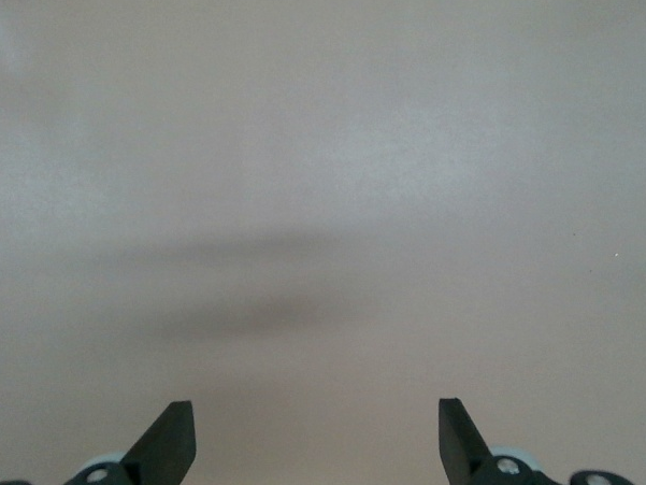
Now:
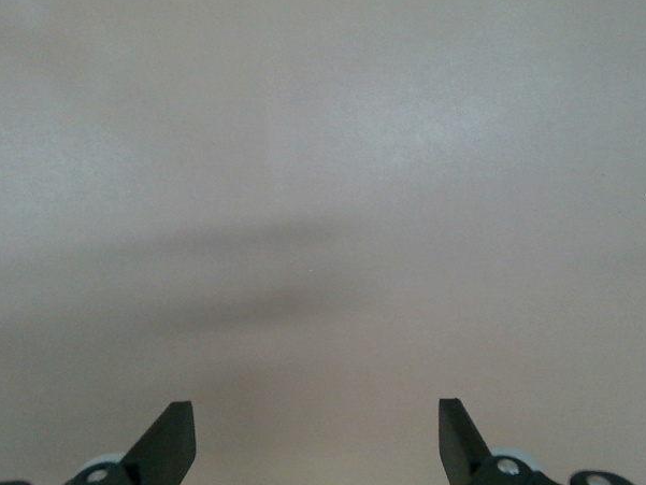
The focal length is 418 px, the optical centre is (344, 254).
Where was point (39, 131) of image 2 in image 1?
[12, 174]
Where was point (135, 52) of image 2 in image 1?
[114, 100]
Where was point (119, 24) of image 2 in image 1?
[100, 73]
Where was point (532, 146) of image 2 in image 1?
[504, 205]
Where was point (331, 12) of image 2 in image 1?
[310, 70]
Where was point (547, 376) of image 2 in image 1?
[520, 433]
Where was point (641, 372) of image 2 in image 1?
[613, 431]
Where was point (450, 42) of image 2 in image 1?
[425, 103]
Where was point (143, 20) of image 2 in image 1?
[124, 71]
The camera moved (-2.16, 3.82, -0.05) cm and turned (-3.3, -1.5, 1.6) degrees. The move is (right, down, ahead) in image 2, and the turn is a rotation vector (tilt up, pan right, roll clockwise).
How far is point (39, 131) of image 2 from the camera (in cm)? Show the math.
Same point in image 1: (12, 174)
Lens distortion: small
Corrected for the turn = (12, 174) rotated by (3.3, 1.5, -1.6) degrees = (23, 160)
Parallax in y = 160 - 131 = 29 px
Pixels from centre = 160 - 254 = -94 px
Depth = (focal length × move down - pixels from centre × move ahead) / parallax = (418 × 3.82 - (-94) × (-0.05)) / 29 = (1596.76 - 4.7) / 29 = 1592.06 / 29 = 54.9 cm
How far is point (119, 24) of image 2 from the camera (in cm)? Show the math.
Same point in image 1: (100, 73)
Lens distortion: small
Corrected for the turn = (100, 73) rotated by (3.3, 1.5, -1.6) degrees = (103, 54)
Parallax in y = 54 - 24 = 30 px
Pixels from centre = 54 - 254 = -200 px
Depth = (focal length × move down - pixels from centre × move ahead) / parallax = (418 × 3.82 - (-200) × (-0.05)) / 30 = (1596.76 - 10) / 30 = 1586.76 / 30 = 52.9 cm
